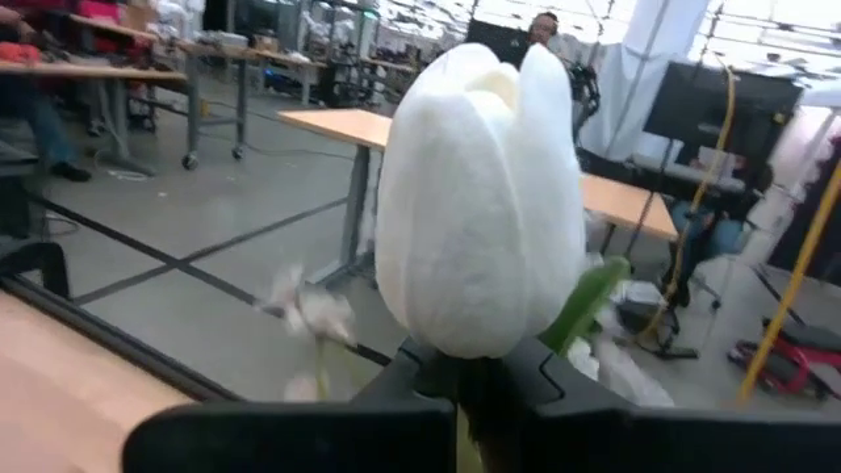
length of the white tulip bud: 62 millimetres
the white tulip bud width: 37 millimetres
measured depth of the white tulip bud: 70 millimetres
